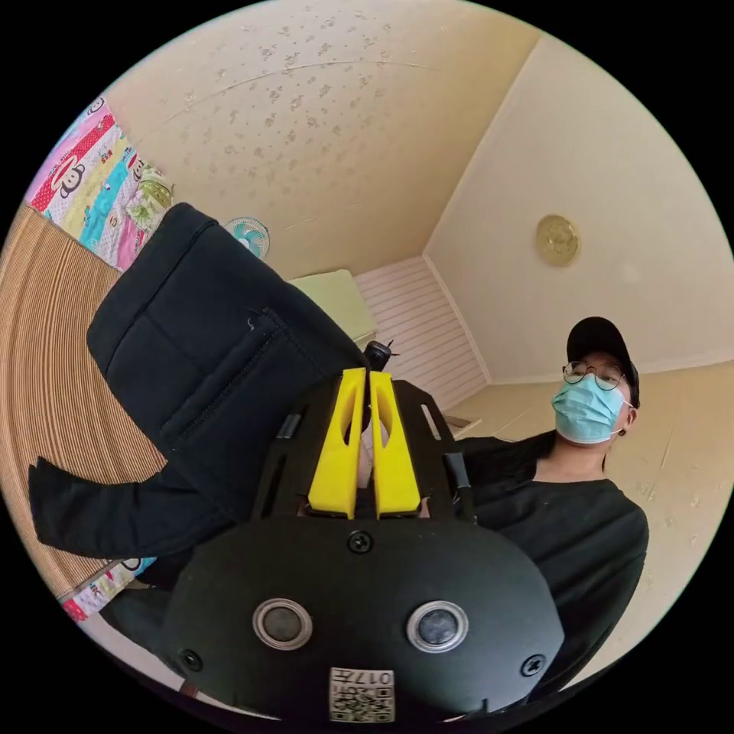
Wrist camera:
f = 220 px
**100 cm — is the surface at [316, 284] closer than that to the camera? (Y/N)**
N

